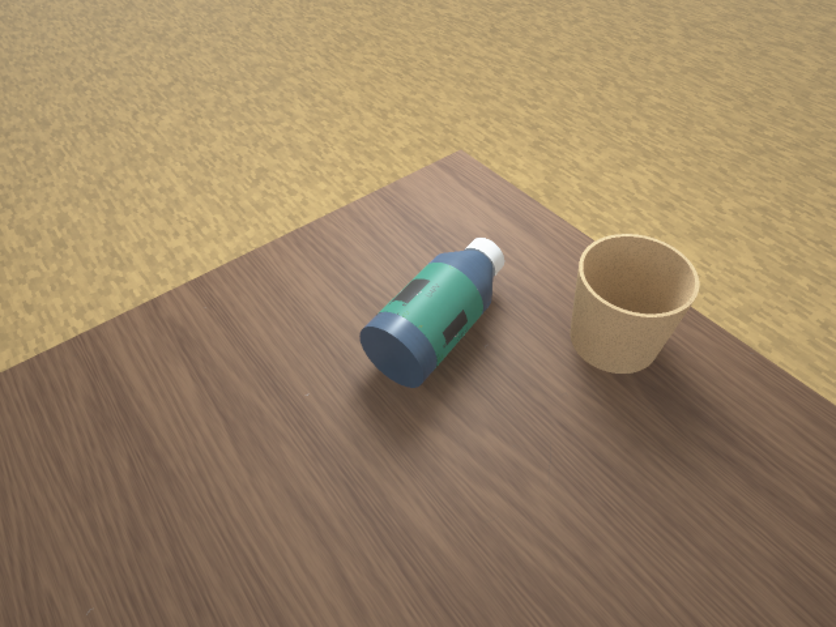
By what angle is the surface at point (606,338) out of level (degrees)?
85 deg
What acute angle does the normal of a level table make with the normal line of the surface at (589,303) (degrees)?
86 deg
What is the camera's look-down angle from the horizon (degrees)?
49 deg
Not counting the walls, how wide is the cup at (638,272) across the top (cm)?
6.8 centimeters
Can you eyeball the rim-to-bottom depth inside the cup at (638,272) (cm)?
6.4 centimeters
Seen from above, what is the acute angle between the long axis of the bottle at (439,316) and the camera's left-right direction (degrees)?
54 deg
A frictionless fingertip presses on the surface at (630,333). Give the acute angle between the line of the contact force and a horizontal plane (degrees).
5 deg
